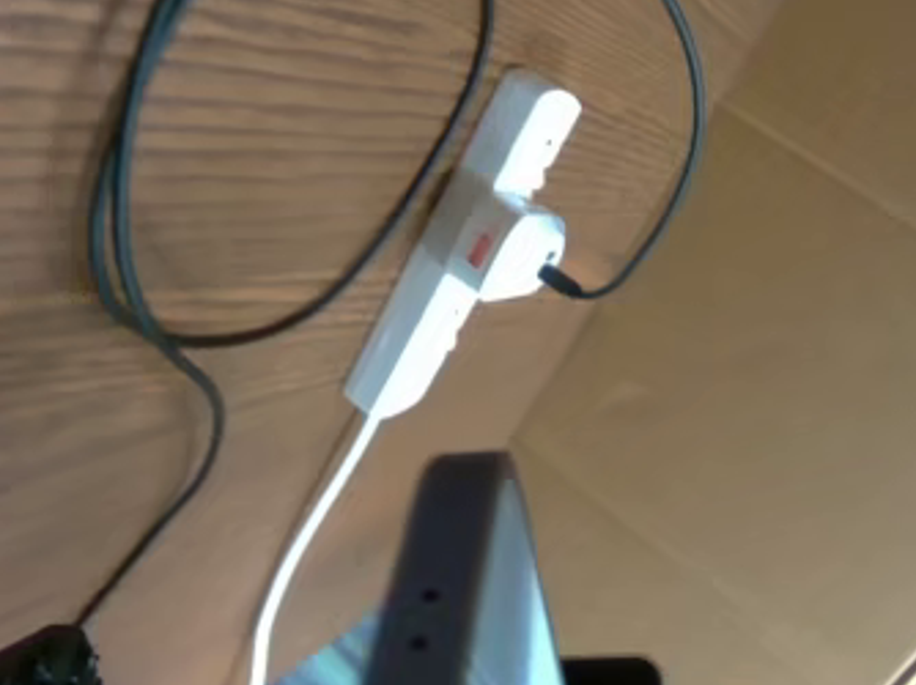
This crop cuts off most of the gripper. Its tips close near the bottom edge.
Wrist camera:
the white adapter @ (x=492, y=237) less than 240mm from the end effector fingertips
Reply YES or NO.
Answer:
NO.
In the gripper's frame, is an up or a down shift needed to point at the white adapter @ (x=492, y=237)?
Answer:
Down.
